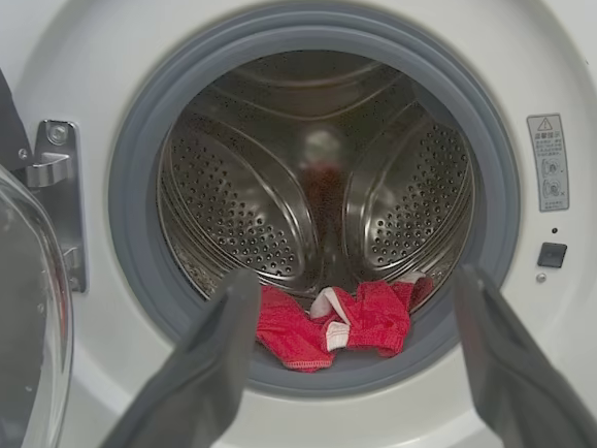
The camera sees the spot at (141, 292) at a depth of 0.448 meters.
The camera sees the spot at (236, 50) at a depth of 0.379 meters.
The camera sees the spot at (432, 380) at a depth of 0.470 meters.
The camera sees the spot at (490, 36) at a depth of 0.368 meters.
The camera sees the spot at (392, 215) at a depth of 0.805 meters.
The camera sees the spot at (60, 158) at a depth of 0.406 meters.
